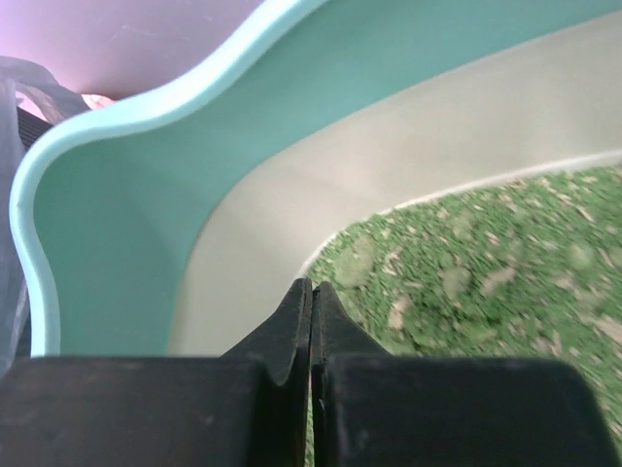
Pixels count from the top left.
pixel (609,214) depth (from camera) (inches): 6.7
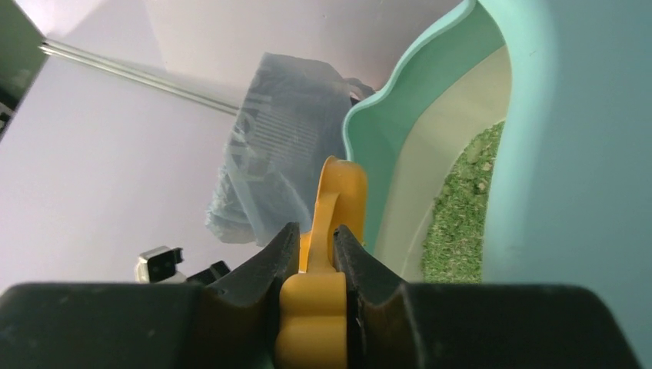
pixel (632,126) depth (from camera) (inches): 4.9
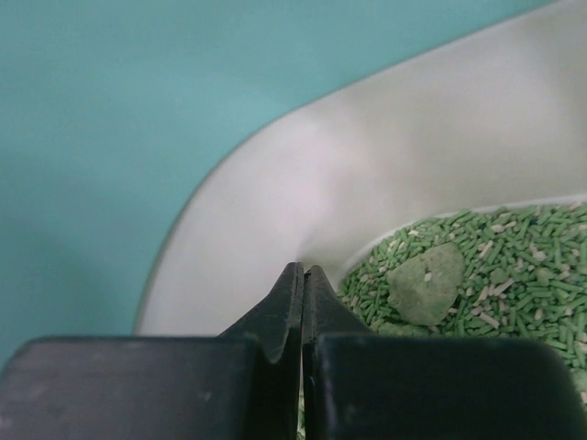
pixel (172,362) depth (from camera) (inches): 1.3
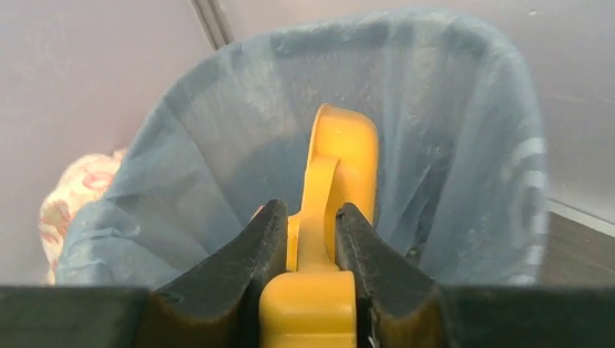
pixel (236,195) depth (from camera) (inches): 15.0
